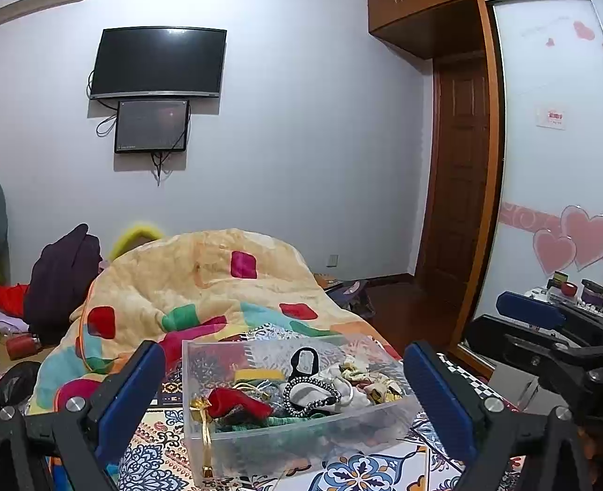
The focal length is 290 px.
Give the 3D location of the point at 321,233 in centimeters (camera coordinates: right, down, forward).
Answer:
(14.0, -8.3, 202.2)

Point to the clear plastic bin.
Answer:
[304, 432]

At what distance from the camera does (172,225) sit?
1547mm

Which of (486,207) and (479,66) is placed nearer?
(486,207)

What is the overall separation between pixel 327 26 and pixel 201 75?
100.7 cm

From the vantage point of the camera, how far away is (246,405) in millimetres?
219

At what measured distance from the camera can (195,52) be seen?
4.133 feet

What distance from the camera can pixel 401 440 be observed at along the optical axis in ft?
0.888

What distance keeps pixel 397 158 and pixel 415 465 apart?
225.7 centimetres

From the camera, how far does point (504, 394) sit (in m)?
0.730

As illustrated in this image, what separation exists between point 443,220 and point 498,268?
3.480 ft

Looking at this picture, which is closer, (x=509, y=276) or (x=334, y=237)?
(x=509, y=276)

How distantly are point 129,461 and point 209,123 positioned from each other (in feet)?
5.341

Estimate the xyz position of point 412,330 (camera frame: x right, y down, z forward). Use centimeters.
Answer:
(73.7, 54.8, 174.4)

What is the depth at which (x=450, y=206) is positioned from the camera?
2.094m

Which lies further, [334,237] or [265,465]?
[334,237]

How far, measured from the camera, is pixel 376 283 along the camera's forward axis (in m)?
2.410

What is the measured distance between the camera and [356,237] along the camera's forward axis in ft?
7.143
